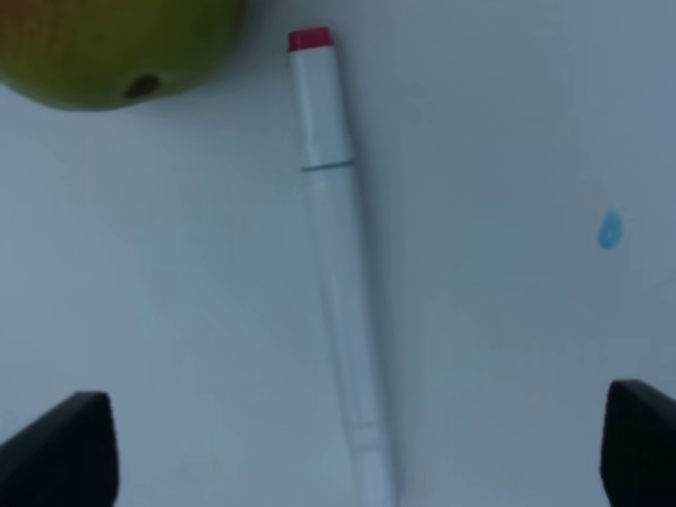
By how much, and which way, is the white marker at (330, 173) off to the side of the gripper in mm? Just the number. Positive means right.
-7
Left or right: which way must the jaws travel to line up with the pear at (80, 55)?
left
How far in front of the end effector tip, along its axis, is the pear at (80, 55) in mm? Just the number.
43
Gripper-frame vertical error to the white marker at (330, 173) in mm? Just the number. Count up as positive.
+24
